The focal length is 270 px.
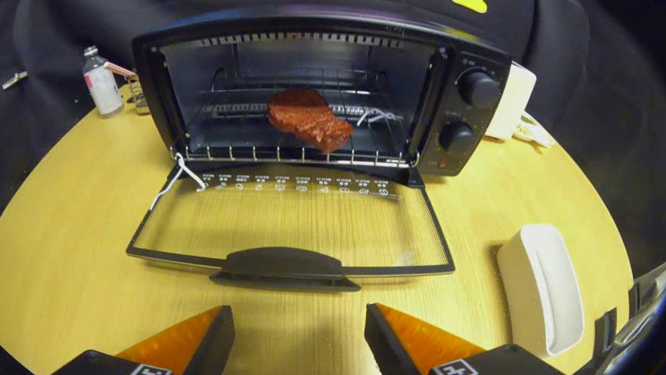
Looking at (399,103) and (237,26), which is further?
(399,103)

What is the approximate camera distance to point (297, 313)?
18.7cm

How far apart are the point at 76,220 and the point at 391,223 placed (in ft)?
1.260

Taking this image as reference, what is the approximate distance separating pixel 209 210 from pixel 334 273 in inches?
6.04

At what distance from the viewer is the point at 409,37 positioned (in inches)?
6.52

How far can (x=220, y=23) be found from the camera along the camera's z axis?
152 mm

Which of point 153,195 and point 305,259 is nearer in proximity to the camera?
point 305,259

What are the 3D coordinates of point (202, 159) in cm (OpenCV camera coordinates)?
(-13.5, -3.5, 25.5)

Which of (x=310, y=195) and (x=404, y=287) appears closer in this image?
(x=404, y=287)

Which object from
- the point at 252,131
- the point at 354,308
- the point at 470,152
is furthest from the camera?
the point at 252,131

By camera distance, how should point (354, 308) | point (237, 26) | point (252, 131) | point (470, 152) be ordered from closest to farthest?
1. point (237, 26)
2. point (354, 308)
3. point (470, 152)
4. point (252, 131)

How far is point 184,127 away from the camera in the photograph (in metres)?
0.243

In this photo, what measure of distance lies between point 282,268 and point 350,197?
12.8cm

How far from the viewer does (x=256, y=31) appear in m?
0.161

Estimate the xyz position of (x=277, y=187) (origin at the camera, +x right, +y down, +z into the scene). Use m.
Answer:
(-0.058, 0.000, 0.278)

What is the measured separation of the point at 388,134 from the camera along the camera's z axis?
299 millimetres

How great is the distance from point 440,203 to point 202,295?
261mm

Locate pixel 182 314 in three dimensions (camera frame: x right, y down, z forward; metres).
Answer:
(-0.120, 0.119, 0.171)

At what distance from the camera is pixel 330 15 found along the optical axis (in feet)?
0.514

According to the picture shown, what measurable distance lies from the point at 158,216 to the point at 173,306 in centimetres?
11.6

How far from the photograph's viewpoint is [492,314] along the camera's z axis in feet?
0.621

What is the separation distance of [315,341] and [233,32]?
276mm

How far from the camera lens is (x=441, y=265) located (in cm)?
20.0
